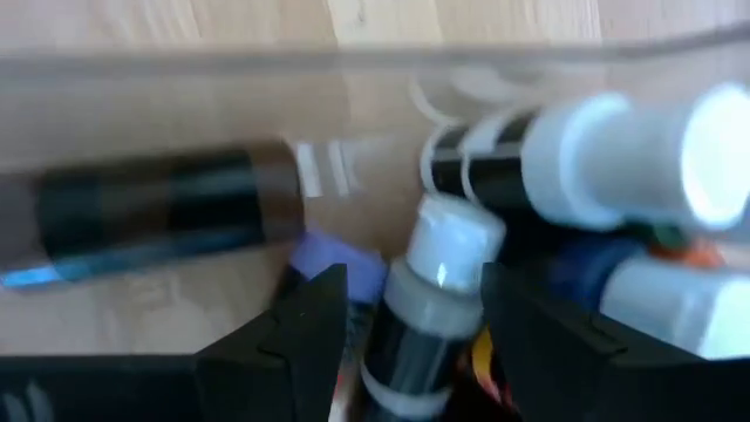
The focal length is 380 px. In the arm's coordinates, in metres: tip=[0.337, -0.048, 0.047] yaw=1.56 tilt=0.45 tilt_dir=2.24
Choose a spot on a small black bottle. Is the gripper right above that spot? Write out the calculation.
Small black bottle: at (428, 307)
Spot straight below the gripper: (412, 277)
Error right in the picture ≈ 0.003 m
Error up in the picture ≈ -0.009 m
Picture right, in the arm's axes = (cos(yaw), sin(yaw)) = (cos(1.56), sin(1.56)) = (0.011, 1.000)
Picture up, in the arm's axes = (-sin(yaw), cos(yaw)) = (-1.000, 0.011)
Move = error right · picture right + error up · picture up = 0.003 · (0.011, 1.000) + (-0.009) · (-1.000, 0.011) = (0.009, 0.003) m
New position = tip + move = (0.337, -0.048) + (0.009, 0.003) = (0.346, -0.045) m
Length of the move = √(0.009² + 0.003²) = 0.009 m
Lined up (within 0.02 m)? 0.009 < 0.02, so yes
